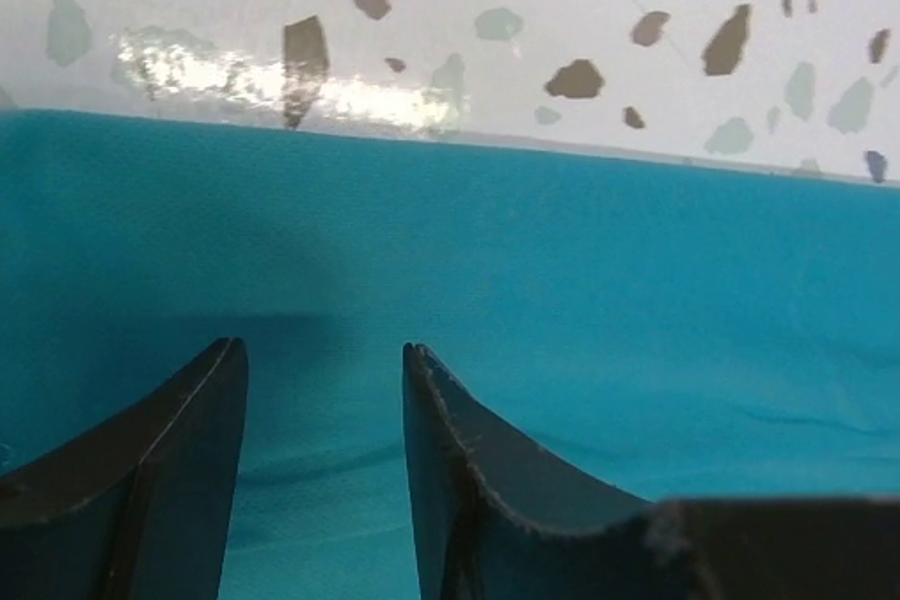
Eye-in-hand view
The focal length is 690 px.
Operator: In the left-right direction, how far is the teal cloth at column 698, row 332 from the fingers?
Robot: 113 mm to the right.
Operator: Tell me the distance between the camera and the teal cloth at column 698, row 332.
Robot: 213 mm.
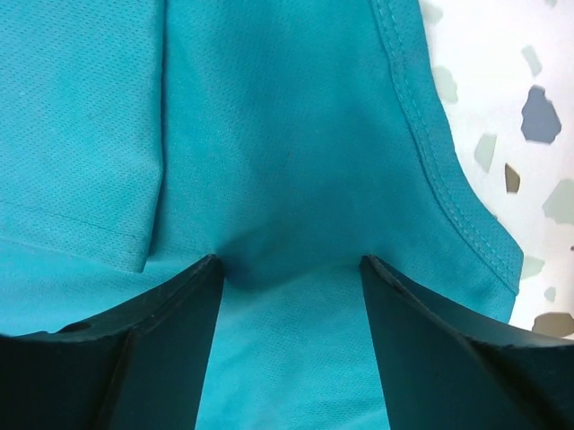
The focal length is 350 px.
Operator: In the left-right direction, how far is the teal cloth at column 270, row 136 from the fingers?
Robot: 7 mm to the left.
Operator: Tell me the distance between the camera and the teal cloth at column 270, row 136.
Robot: 127 mm.
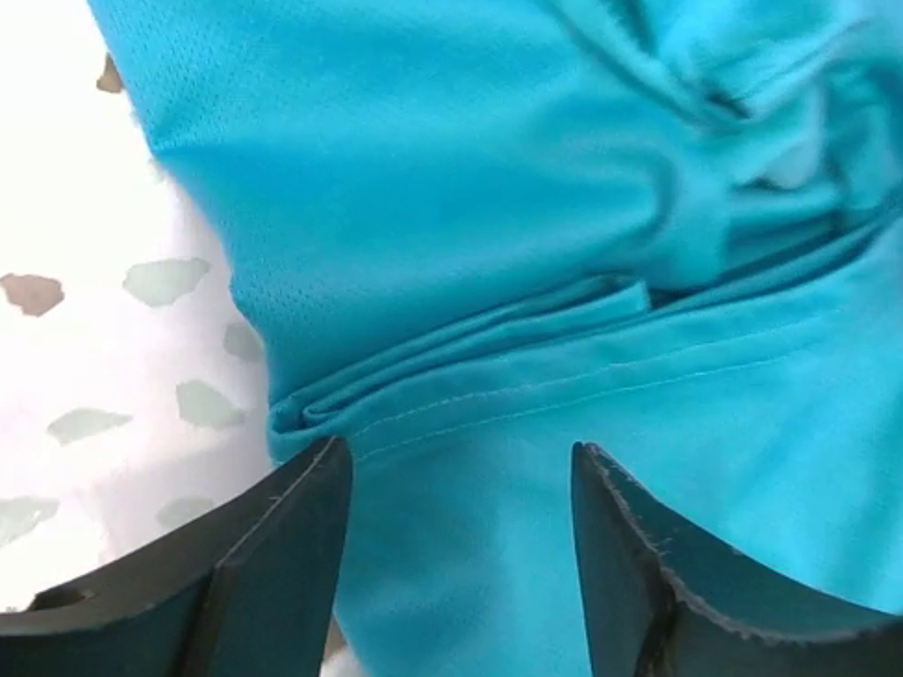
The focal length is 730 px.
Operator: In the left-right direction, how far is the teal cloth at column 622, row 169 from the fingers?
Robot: 38 mm to the right.
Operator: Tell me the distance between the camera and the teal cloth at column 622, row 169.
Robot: 175 mm.
